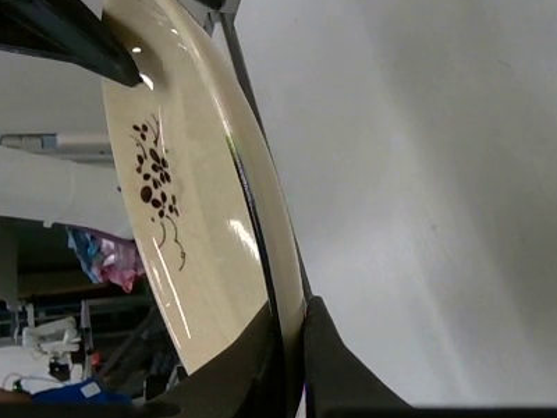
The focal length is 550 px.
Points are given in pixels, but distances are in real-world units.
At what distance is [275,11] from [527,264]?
44.2 centimetres

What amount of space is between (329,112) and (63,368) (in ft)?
9.302

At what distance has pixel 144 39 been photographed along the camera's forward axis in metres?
0.177

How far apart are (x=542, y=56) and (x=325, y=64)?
258 mm

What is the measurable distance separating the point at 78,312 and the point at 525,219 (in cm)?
341.8

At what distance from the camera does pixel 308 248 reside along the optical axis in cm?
56.5

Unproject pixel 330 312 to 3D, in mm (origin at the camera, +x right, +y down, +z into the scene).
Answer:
(51, 100, 521)

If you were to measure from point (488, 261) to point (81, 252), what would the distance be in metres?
2.598

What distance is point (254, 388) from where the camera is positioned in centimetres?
8.4

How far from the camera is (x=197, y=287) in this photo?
21.3cm

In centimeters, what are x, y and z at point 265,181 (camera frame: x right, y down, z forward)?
(-0.3, -0.5, 11.4)

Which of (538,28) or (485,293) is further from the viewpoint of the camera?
(485,293)

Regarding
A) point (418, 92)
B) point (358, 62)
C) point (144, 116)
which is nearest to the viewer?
point (144, 116)

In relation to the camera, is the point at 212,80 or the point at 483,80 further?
the point at 483,80

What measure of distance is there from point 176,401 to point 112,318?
12.133 feet

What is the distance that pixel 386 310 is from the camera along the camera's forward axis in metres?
0.433

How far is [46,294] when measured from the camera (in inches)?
158.99

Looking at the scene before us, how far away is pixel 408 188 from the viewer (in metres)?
0.403

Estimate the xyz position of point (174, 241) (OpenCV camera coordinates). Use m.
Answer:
(-0.040, 0.013, 0.217)

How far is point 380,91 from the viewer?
43.5 centimetres

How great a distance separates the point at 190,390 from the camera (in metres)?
0.083

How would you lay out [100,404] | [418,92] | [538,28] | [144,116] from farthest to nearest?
[418,92] > [538,28] > [144,116] > [100,404]

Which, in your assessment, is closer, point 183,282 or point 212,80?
point 212,80
